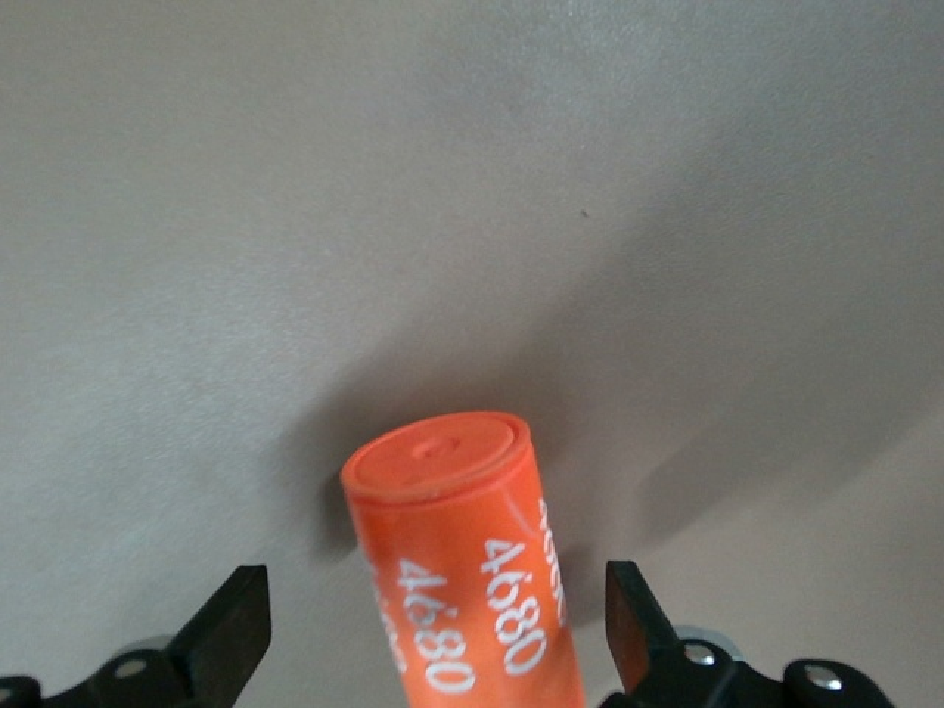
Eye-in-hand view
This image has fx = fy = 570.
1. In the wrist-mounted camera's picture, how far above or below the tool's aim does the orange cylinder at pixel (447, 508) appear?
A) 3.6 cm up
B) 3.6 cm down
A
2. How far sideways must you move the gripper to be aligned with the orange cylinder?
0.4 cm to the right
